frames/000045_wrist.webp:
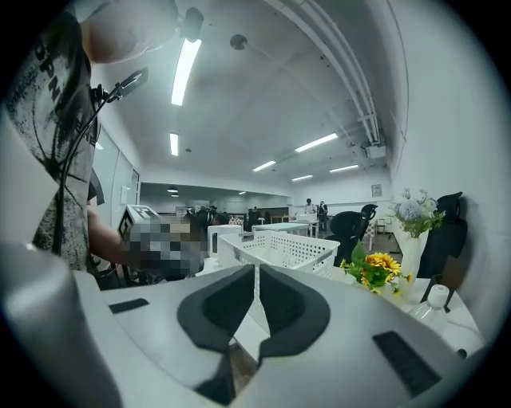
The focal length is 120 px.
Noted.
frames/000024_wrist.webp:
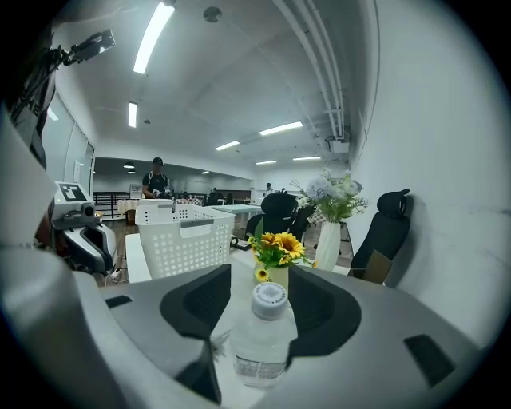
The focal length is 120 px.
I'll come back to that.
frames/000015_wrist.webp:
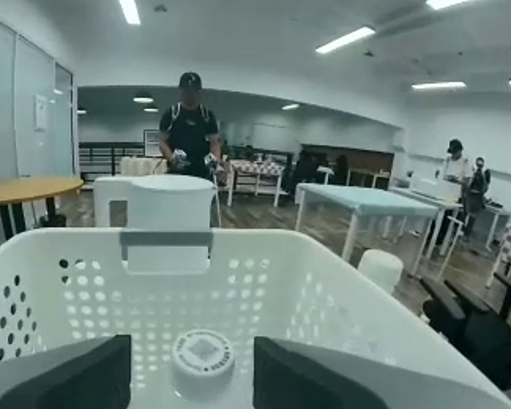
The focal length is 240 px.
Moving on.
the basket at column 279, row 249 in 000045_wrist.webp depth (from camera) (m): 0.53
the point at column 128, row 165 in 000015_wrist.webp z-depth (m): 3.53
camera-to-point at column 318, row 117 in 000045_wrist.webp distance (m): 2.71
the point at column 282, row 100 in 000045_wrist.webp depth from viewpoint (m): 2.33
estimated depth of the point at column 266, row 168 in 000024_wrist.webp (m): 6.35
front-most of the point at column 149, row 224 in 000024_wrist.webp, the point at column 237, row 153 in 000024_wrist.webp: point at column 149, row 224 in 000024_wrist.webp
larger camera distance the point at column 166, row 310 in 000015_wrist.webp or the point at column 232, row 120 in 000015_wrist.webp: point at column 232, row 120 in 000015_wrist.webp
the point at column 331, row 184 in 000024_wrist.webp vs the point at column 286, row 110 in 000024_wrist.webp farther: point at column 286, row 110 in 000024_wrist.webp
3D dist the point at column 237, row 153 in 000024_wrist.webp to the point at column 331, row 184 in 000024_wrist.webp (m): 6.35
